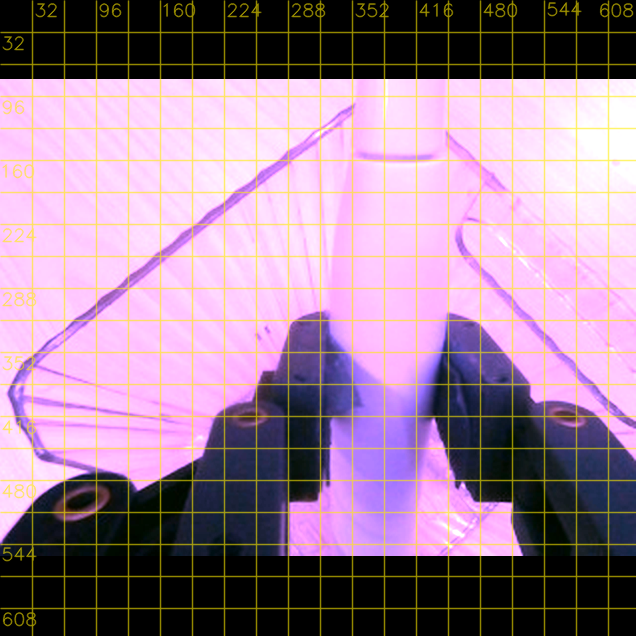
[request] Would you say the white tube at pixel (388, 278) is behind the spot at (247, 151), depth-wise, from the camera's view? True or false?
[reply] false
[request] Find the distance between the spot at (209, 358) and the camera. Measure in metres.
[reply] about 0.185 meters
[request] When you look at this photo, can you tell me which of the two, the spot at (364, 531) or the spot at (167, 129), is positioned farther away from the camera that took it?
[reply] the spot at (167, 129)
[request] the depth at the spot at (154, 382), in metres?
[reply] about 0.182 meters
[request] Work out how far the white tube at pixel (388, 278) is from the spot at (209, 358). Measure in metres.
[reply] about 0.123 meters
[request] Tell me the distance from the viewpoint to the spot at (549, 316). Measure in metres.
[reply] about 0.189 meters
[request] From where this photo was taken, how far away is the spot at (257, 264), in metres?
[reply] about 0.197 meters
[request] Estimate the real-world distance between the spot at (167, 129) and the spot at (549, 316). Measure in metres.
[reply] about 0.204 meters
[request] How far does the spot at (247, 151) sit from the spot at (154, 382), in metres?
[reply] about 0.118 meters
